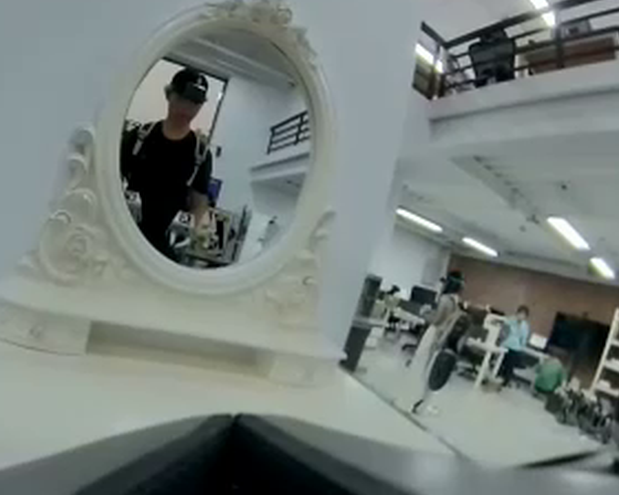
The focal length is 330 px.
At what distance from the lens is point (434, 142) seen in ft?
10.120

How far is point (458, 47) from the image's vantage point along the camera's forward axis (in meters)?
3.287

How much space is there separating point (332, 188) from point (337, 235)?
11.8 centimetres

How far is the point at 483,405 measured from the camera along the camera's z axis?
3.986 metres

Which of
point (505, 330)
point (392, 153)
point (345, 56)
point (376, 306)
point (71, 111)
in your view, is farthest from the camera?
point (505, 330)

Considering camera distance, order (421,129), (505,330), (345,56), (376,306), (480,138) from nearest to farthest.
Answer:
1. (345,56)
2. (480,138)
3. (421,129)
4. (376,306)
5. (505,330)

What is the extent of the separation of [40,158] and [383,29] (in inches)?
37.11

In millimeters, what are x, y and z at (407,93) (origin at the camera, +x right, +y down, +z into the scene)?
(303, -448, 951)

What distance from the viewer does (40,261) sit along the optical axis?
491 mm

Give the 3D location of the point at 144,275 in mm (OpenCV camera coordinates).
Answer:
(-326, 57, 606)

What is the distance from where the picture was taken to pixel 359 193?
0.877 meters

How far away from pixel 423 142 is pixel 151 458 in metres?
3.442

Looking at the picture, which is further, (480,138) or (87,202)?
(480,138)

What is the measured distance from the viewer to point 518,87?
2353 millimetres

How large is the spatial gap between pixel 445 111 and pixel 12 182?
129.44 inches

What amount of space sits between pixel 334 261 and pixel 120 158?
562 mm

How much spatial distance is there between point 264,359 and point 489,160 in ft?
11.808

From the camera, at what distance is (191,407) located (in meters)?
0.468

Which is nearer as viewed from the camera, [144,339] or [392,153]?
[144,339]

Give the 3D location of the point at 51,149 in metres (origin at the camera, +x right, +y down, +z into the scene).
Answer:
(-0.477, -0.194, 0.491)

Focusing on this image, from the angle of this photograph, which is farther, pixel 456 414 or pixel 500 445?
pixel 456 414

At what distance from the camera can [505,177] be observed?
3.734 metres

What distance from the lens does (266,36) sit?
68.0 cm
